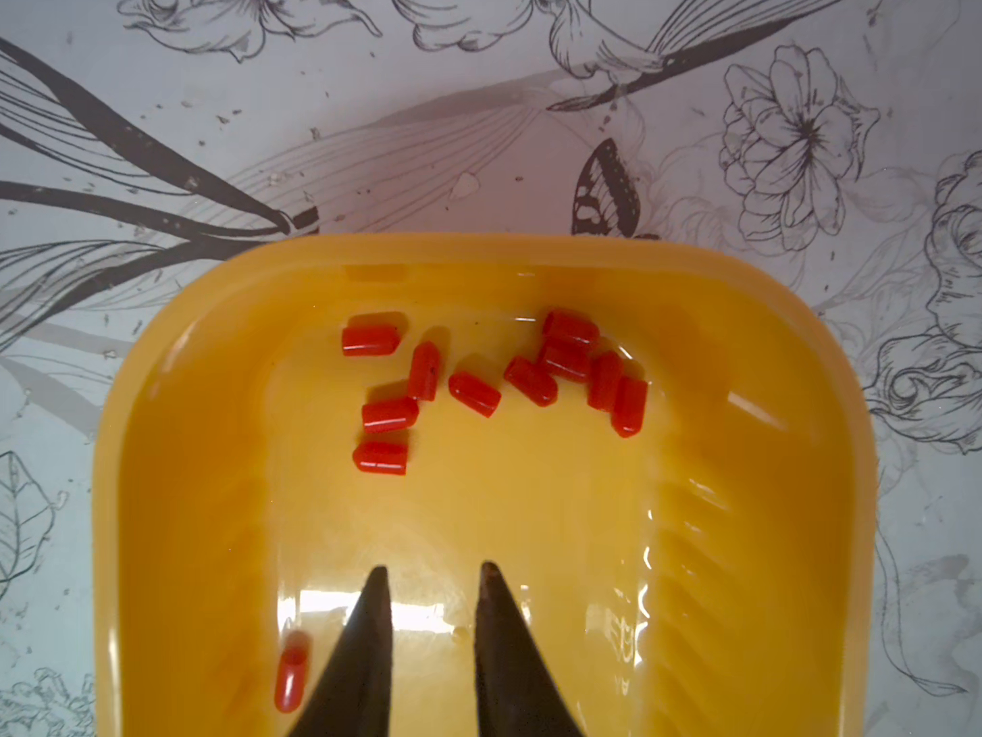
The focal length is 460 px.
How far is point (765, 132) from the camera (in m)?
0.158
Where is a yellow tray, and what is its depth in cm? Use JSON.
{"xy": [679, 546], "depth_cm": 15.4}
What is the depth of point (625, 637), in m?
0.166
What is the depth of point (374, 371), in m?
0.156
